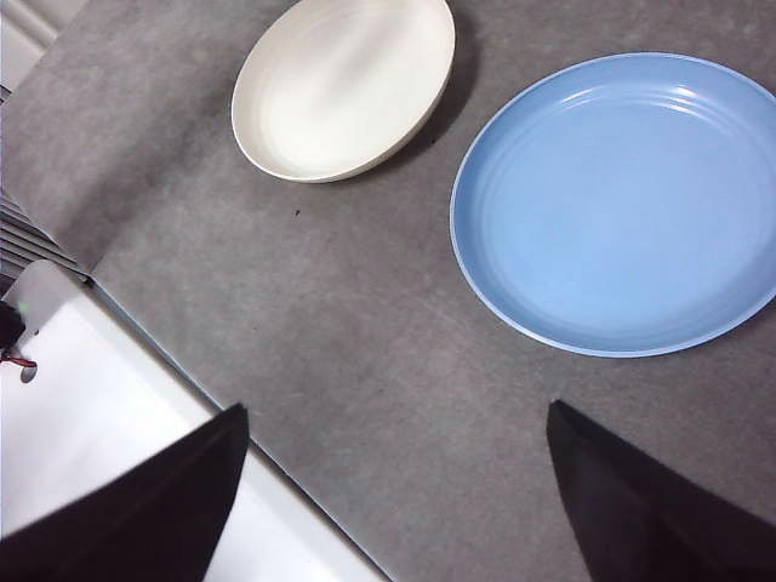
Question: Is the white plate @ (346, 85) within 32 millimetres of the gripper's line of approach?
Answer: no

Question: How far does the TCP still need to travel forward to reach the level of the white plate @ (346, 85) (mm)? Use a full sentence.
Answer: Counting only the direction the gripper points, the white plate @ (346, 85) is ahead of the jaw tips by 387 millimetres.

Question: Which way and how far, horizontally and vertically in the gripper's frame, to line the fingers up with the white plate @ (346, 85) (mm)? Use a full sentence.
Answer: The sideways and vertical offset from the gripper's axis to the white plate @ (346, 85) is 43 millimetres left and 65 millimetres up.

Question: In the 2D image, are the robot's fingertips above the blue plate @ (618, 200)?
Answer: No.

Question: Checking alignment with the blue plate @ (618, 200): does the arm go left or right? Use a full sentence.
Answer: To grasp the blue plate @ (618, 200), the jaws have to slide right.

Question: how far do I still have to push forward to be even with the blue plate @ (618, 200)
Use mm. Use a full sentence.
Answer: Along the gripper's pointing direction, the blue plate @ (618, 200) lies ahead of the fingertips by 237 millimetres.

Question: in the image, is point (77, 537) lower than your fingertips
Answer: Yes.

